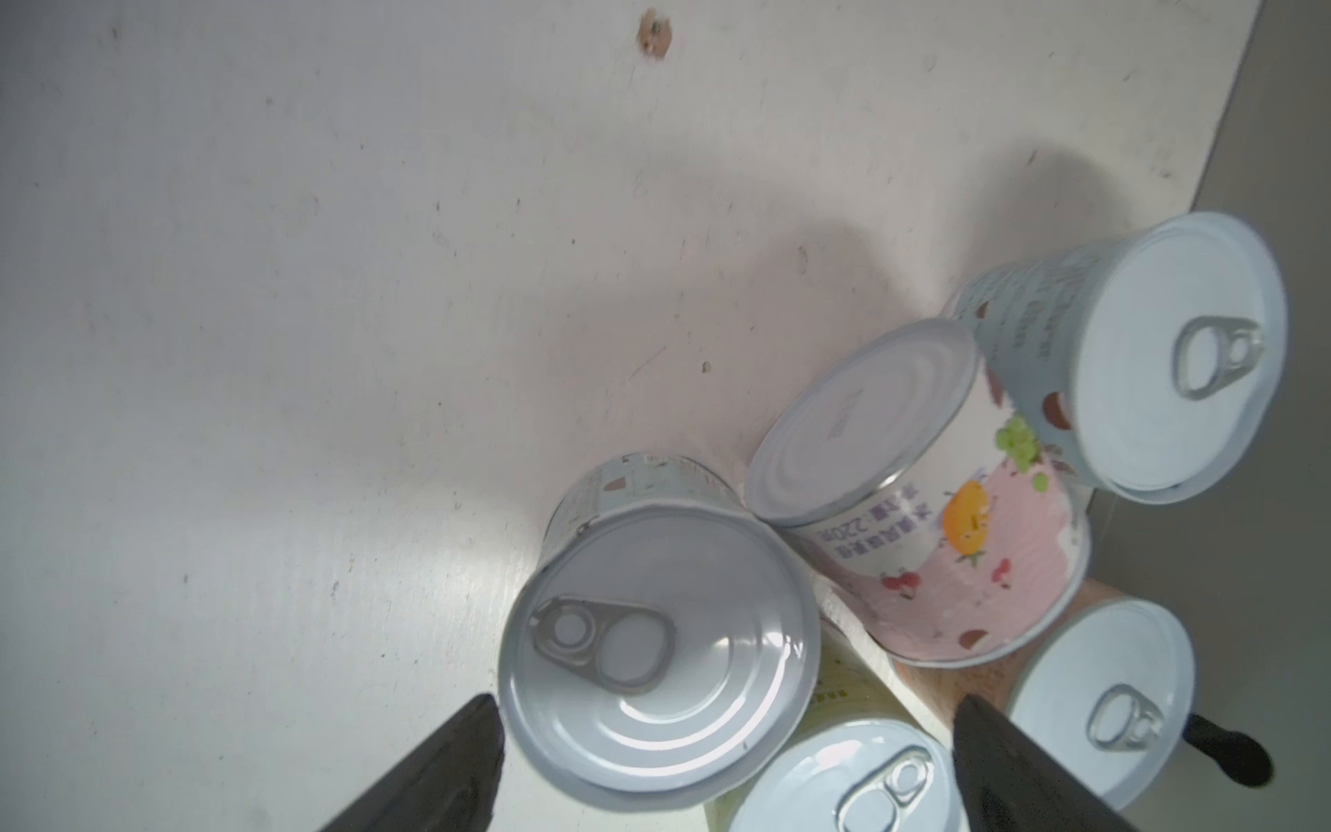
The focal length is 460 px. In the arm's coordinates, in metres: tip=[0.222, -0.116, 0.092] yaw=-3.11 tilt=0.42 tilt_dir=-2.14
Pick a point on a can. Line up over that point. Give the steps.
Can: pixel (658, 651)
Spot straight below the gripper: (694, 675)
Gap right in the image ≈ -0.008 m
Gap up in the image ≈ 0.007 m
Image right, in the arm's axes = (cos(yaw), sin(yaw)) = (cos(-3.11), sin(-3.11)) = (-1.000, -0.032)
Image up, in the arm's axes = (-sin(yaw), cos(yaw)) = (0.032, -1.000)
Move = gap right * image right + gap up * image up = -0.008 * (-1.000, -0.032) + 0.007 * (0.032, -1.000) = (0.008, -0.007) m
Goal = tip + move = (0.222, -0.116) + (0.008, -0.007) = (0.230, -0.123) m
Distance to move = sqrt(0.008^2 + (-0.007)^2) = 0.011 m
Already lined up (within 0.02 m)? 0.011 < 0.02, so yes
